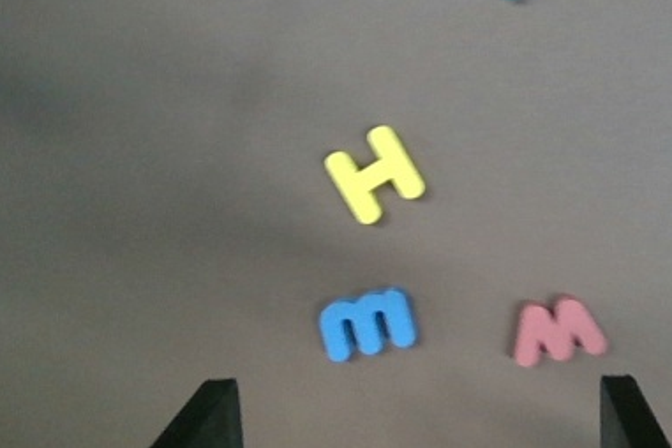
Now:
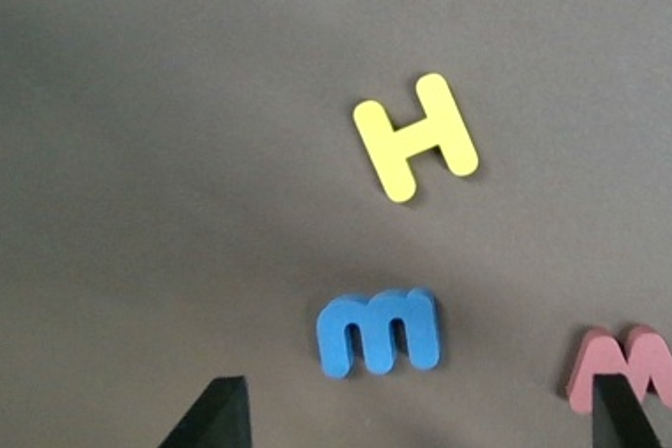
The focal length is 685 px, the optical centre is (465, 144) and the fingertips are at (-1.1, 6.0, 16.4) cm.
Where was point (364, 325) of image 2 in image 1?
[355, 319]
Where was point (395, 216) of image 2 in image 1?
[367, 233]
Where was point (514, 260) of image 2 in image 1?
[462, 257]
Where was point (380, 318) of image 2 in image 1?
[366, 312]
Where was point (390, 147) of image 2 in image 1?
[356, 183]
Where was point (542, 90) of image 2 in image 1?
[467, 129]
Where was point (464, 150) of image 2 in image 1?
[412, 180]
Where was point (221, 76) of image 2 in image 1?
[214, 135]
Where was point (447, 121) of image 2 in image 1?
[396, 159]
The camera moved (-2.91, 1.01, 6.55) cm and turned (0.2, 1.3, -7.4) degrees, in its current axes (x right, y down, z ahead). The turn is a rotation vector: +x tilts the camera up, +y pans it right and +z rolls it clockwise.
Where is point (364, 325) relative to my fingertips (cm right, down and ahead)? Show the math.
In image 1: (355, 319)
Lens distortion: small
Corrected for the turn = (355, 319) rotated by (-0.2, -1.3, 7.4) degrees = (317, 306)
Parallax in x = 317 − 364 = -47 px
Pixels from centre = 317 − 465 = -148 px
Depth = (focal length × move right − pixels from centre × move ahead) ÷ parallax = (685 × (-2.91) − (-148) × 6.55) ÷ (-47) = (-1993.35 − (-969.4)) ÷ (-47) = -1023.95 ÷ (-47) = 21.8 cm
Right of the camera = (x − centre x) × depth ÷ focal length = (364 − 465) × 21.8 ÷ 685 = -3.2 cm
Down from the camera = (y − centre y) × depth ÷ focal length = (325 − 144) × 21.8 ÷ 685 = 5.8 cm
Offset = (right, down, depth) − fingertips = (-3.2, 5.8, 21.8) − (-1.1, 6.0, 16.4) = (-2.1, -0.2, 5.4) cm
Between the fingers? no
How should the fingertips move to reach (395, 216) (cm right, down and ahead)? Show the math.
In image 1: (367, 233)
Lens distortion: small
Corrected for the turn = (367, 233) rotated by (-0.2, -1.3, 7.4) degrees = (340, 221)
Parallax in x = 340 − 395 = -55 px
Pixels from centre = 340 − 465 = -125 px
Depth = (focal length × move right − pixels from centre × move ahead) ÷ parallax = (685 × (-2.91) − (-125) × 6.55) ÷ (-55) = (-1993.35 − (-818.75)) ÷ (-55) = -1174.6 ÷ (-55) = 21.4 cm
Right of the camera = (x − centre x) × depth ÷ focal length = (395 − 465) × 21.4 ÷ 685 = -2.2 cm
Down from the camera = (y − centre y) × depth ÷ focal length = (216 − 144) × 21.4 ÷ 685 = 2.2 cm
Offset = (right, down, depth) − fingertips = (-2.2, 2.2, 21.4) − (-1.1, 6.0, 16.4) = (-1.1, -3.8, 5.0) cm
Between the fingers? no
